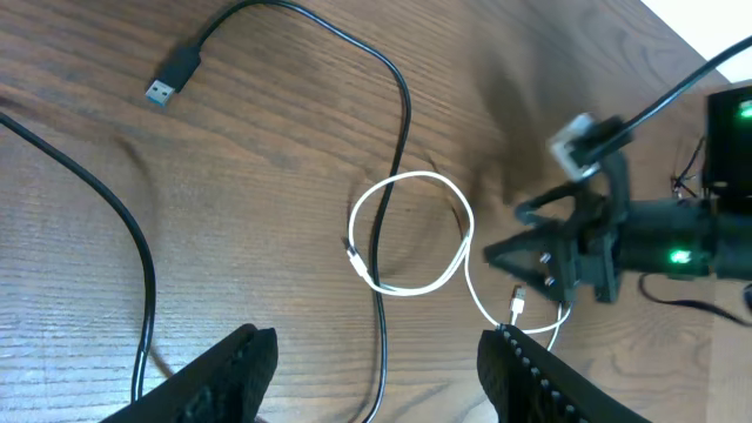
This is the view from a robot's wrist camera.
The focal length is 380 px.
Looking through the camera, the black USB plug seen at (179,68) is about 24.1 centimetres away.
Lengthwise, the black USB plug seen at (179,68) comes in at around 4.4 centimetres.
